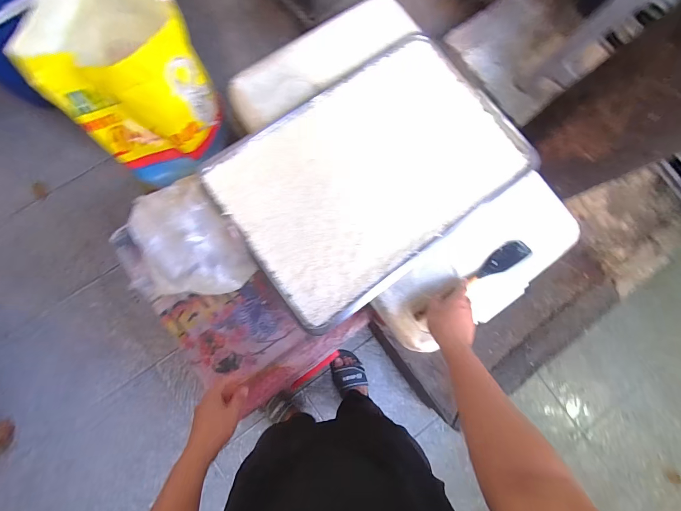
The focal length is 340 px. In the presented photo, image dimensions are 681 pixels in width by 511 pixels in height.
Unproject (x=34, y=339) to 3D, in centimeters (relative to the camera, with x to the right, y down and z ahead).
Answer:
(-108.5, 29.9, 119.0)

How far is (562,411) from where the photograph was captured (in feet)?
4.297

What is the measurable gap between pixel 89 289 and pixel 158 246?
767mm

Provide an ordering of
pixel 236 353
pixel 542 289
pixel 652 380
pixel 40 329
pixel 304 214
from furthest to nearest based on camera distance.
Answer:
pixel 652 380
pixel 40 329
pixel 542 289
pixel 236 353
pixel 304 214

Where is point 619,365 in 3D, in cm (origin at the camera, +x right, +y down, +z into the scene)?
(113.0, 44.6, 135.9)

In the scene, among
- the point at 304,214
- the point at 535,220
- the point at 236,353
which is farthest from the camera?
the point at 236,353

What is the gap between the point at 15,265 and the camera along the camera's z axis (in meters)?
1.234

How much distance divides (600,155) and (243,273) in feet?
2.771

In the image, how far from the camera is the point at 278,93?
2.374 ft

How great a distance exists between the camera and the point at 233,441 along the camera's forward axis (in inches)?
47.03

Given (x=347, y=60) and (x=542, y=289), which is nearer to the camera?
(x=347, y=60)

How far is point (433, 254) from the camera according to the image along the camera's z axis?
730 mm

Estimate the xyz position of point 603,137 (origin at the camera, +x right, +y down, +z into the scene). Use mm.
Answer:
(560, -252, 714)

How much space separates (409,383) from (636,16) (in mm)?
1291

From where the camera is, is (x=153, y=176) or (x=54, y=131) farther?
(x=54, y=131)

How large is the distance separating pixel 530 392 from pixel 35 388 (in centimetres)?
179.2

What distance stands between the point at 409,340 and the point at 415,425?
779 mm

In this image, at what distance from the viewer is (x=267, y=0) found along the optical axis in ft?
4.562

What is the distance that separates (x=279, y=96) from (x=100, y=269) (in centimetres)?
102.7

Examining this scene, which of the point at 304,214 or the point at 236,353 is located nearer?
the point at 304,214

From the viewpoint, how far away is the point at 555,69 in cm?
107.6

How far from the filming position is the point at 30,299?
1.214 meters

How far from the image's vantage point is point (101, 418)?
1186 mm
